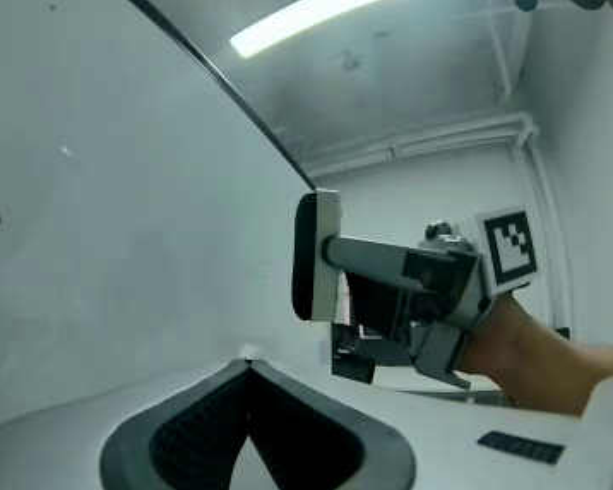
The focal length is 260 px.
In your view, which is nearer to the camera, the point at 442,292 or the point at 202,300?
the point at 442,292

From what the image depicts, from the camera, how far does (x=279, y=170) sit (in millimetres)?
502

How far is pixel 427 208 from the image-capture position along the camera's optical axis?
8.695ft

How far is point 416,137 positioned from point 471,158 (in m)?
0.678

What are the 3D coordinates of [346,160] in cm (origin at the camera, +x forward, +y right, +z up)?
(268.1, 44.1, 88.1)

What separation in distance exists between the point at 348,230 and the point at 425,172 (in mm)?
1035

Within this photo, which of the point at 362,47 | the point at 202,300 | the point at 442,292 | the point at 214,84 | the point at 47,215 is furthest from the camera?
the point at 362,47

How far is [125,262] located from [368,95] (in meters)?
2.611

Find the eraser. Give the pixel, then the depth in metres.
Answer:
(312, 257), 0.225 metres

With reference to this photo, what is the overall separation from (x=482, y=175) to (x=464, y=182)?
0.198 m

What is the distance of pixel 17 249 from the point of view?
0.090 metres

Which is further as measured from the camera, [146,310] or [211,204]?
[211,204]

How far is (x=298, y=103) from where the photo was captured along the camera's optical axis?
7.616 feet

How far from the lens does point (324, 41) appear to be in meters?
1.757

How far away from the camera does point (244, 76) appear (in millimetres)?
2111

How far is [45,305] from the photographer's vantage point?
4.10 inches

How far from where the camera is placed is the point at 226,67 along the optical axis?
6.917 feet

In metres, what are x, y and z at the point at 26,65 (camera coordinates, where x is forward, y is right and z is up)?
(0.083, -0.175, 0.120)
